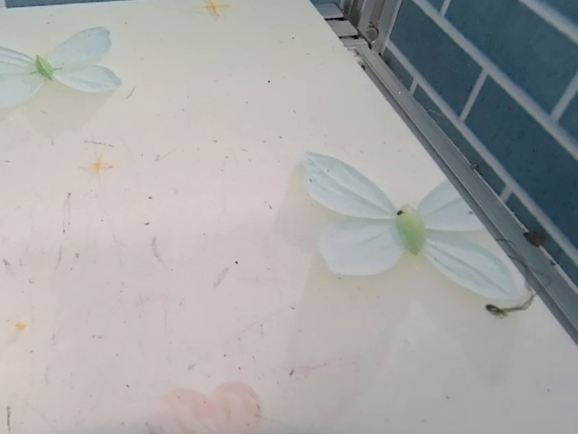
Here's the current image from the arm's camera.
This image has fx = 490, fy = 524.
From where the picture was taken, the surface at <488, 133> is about 39.1 centimeters away.
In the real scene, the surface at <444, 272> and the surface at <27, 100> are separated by 24.6 centimeters, point to point.
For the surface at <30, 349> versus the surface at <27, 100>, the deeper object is the surface at <27, 100>.
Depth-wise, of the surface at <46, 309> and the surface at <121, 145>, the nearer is the surface at <46, 309>.
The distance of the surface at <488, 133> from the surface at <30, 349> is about 33.1 centimeters.
